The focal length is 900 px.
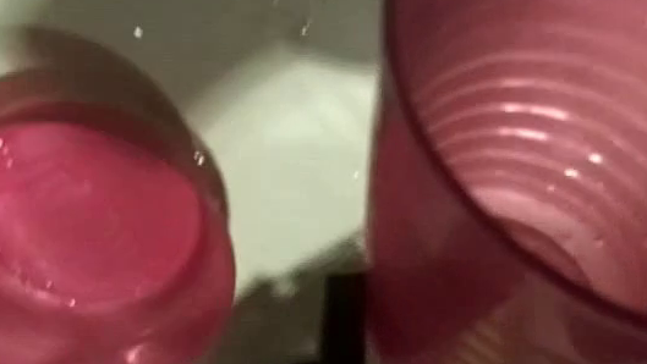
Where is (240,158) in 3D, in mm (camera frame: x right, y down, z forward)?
(-32, -9, 352)

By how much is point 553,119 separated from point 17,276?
247 millimetres

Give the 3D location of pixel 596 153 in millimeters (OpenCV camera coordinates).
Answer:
(51, -5, 165)

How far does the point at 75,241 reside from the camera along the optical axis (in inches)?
13.57

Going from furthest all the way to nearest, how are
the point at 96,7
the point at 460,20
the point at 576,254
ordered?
the point at 96,7
the point at 576,254
the point at 460,20

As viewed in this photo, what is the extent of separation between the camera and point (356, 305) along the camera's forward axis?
147 mm

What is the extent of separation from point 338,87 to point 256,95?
0.03m

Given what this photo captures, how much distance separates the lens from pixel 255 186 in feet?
1.17

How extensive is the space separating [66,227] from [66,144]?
3.3cm

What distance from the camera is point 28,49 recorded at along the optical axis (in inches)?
13.05

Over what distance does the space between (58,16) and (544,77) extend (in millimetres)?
218

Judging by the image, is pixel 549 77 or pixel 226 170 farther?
pixel 226 170

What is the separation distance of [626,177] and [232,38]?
0.647 ft

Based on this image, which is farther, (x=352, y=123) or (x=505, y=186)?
(x=352, y=123)

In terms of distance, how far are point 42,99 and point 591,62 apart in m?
0.24

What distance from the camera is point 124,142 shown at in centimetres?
32.6

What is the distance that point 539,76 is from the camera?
0.16 m

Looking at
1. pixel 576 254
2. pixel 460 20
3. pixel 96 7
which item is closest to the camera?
pixel 460 20

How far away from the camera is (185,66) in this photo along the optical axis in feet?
1.10

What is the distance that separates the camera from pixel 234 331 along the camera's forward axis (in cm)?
38.4

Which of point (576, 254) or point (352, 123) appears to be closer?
point (576, 254)

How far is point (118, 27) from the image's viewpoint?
0.33m

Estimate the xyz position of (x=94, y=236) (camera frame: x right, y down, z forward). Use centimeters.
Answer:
(-8.6, 2.1, 34.4)
